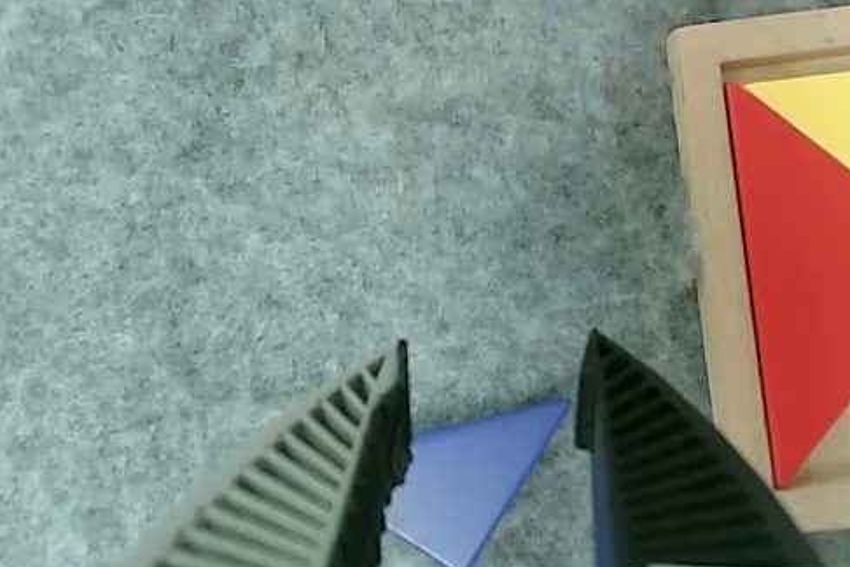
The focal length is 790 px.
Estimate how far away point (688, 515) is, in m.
0.088
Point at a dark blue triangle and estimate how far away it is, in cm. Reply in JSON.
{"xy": [469, 476], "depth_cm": 17.6}
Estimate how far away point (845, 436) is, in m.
0.183
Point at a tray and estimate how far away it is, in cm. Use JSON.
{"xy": [700, 181], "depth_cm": 18.2}
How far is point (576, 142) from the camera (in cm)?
18.3
